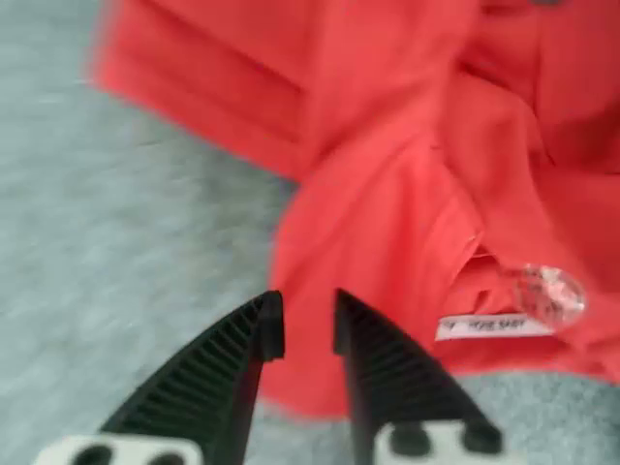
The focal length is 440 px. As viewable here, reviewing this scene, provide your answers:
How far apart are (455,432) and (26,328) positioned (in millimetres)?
233

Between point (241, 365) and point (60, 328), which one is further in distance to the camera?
point (60, 328)

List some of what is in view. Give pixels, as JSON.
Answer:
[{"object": "crumpled red shirt", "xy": [407, 193]}]

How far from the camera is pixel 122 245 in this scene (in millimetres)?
213

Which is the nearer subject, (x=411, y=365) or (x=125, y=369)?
(x=411, y=365)

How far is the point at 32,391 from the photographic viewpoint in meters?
0.247

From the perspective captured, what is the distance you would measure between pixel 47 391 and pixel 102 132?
0.152 m

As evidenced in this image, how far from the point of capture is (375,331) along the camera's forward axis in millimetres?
114

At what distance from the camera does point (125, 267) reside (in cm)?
21.7

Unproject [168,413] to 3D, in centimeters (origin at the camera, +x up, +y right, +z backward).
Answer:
(-3.5, -2.5, -8.5)

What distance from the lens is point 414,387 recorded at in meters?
0.091

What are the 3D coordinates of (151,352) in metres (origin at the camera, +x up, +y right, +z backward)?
(-0.064, -0.078, -0.232)

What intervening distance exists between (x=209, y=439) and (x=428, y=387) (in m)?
0.044

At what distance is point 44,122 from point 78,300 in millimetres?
88

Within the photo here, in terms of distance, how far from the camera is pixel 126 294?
22.2cm

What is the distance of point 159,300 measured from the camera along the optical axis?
0.729 feet

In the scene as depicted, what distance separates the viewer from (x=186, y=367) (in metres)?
0.098
